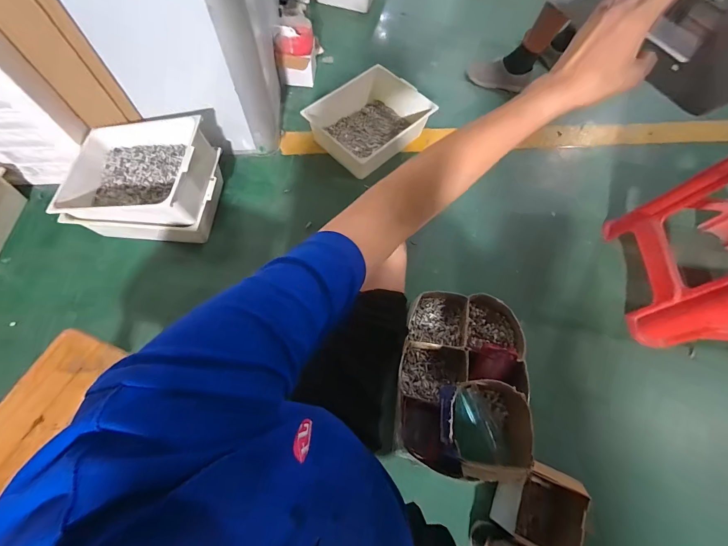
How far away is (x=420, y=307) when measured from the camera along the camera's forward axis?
0.83m

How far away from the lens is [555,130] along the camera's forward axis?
1199 mm

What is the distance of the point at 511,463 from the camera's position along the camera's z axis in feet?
1.97

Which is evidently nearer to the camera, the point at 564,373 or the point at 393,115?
the point at 564,373

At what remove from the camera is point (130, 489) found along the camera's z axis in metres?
0.15

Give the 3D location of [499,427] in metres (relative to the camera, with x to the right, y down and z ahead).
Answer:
(0.265, 0.301, 0.643)

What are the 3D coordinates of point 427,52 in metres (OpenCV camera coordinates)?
(0.270, -0.937, 1.367)

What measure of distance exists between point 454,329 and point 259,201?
722mm

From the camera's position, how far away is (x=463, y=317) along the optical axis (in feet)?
2.67

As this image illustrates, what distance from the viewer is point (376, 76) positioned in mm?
1145

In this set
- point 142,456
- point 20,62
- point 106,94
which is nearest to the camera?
point 142,456

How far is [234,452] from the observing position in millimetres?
182

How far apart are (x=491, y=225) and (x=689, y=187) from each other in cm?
52.5

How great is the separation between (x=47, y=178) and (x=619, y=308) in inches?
69.12

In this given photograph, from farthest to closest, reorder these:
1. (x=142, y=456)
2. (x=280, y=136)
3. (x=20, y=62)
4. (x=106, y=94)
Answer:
1. (x=280, y=136)
2. (x=106, y=94)
3. (x=20, y=62)
4. (x=142, y=456)

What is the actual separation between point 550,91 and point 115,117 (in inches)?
43.45

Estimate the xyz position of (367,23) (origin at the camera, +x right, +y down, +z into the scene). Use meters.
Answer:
(0.016, -1.128, 1.456)

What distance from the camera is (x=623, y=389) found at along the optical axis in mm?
847

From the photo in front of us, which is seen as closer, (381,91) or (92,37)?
(92,37)

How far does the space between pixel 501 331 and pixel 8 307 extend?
4.239ft

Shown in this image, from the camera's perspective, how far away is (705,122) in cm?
130.4

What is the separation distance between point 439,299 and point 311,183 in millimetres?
574

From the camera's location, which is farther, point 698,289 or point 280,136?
point 280,136
